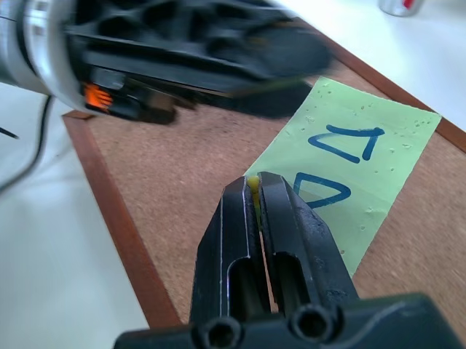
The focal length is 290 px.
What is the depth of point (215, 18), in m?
0.09
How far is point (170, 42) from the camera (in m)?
0.09
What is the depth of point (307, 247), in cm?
6.3
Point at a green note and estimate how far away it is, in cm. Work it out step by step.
Location: (357, 153)
Opposite edges: (280, 131), (396, 196)
Size in the image = √((396 - 280)² + (196 - 131)²) = 133 px
Physical size ≈ 5.2 cm
Distance from the camera = focal length · physical size / size in the image = 290 · 5.2 / 133 = 11.3 cm
